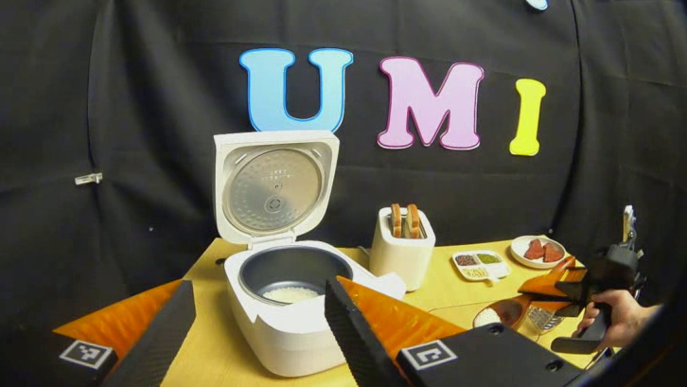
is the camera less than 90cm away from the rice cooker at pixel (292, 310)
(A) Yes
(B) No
(A)
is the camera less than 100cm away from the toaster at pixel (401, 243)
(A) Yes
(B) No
(A)
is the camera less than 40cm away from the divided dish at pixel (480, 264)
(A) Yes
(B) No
(B)
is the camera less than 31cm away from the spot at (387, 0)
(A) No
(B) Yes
(A)
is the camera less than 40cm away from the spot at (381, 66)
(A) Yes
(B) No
(B)
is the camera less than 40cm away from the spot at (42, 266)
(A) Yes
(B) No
(B)
